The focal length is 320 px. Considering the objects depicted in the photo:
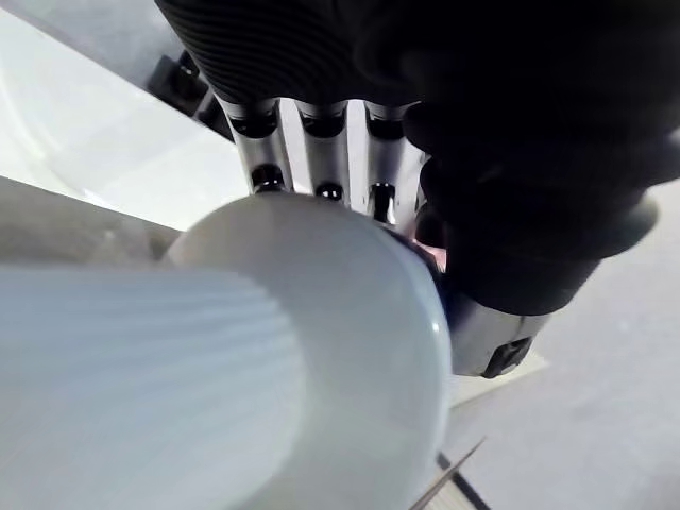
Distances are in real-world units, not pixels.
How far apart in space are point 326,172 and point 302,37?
2.41 inches

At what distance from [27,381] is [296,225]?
53 millimetres

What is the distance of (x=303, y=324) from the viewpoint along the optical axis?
62 millimetres

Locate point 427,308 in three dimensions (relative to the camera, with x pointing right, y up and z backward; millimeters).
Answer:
(15, -9, -62)

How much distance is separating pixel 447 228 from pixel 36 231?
8.6cm

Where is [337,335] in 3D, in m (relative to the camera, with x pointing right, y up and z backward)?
(-0.003, -0.015, -0.066)

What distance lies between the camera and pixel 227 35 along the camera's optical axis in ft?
0.228

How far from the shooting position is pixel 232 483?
1.82 inches

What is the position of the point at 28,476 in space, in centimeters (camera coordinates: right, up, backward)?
(-2.9, -1.9, -2.8)

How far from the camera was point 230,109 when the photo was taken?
0.103 m

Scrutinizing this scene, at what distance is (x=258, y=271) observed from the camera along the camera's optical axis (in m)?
0.067

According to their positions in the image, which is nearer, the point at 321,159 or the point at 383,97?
the point at 383,97

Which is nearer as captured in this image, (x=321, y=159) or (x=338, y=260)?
(x=338, y=260)

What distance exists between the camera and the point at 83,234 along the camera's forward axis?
2.93 inches

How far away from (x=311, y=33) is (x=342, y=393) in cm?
7.1

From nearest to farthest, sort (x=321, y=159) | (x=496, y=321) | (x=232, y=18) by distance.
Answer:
(x=232, y=18)
(x=496, y=321)
(x=321, y=159)

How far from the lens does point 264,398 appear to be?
0.159 feet

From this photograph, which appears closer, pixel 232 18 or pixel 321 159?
pixel 232 18

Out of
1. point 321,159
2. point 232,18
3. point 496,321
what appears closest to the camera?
point 232,18

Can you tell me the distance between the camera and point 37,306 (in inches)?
1.26

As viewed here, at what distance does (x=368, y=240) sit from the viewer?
0.068 meters

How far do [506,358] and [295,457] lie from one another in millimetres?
70

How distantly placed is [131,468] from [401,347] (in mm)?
46
